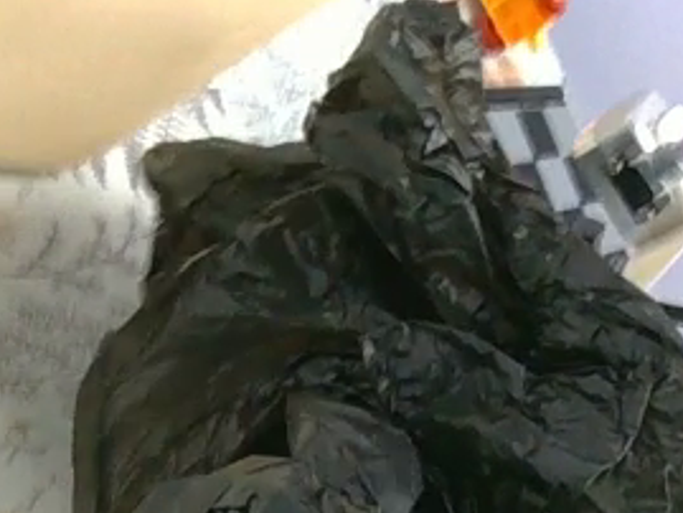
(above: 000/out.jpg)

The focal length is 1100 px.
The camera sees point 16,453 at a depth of 431 mm.
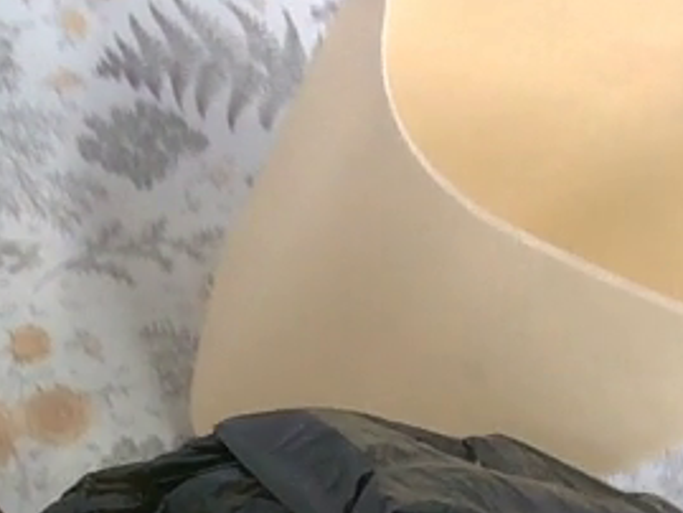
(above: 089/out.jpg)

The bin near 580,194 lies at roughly 576 mm from the camera.
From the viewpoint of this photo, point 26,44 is 623 mm away.
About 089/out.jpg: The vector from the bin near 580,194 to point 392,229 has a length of 256 mm.
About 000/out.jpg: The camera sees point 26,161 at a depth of 471 mm.
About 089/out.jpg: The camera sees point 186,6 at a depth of 687 mm.
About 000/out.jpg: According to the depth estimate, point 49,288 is 472 mm from the camera.
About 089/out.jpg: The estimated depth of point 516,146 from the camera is 568 mm.
